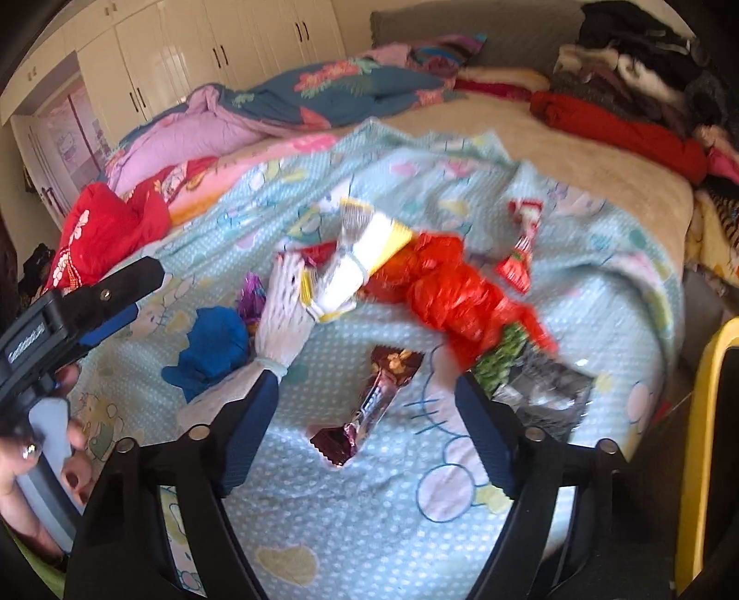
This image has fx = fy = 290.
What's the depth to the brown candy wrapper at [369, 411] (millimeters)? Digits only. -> 141
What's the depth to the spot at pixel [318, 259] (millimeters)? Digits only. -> 225
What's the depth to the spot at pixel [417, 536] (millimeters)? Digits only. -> 106
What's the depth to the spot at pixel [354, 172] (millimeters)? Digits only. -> 323
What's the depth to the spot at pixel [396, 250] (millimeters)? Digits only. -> 204
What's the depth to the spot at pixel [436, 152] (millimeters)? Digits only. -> 368
